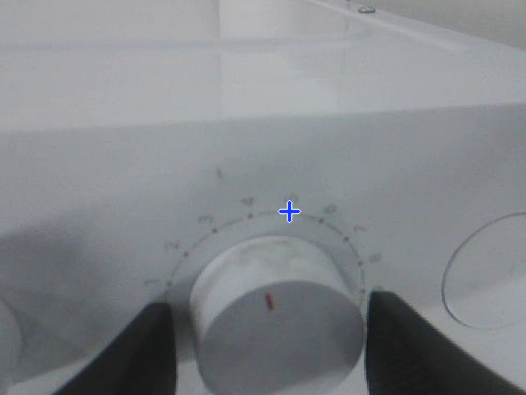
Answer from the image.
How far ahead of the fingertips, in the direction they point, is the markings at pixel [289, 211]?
0.3 inches
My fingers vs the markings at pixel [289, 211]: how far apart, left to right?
0.3 inches to the right
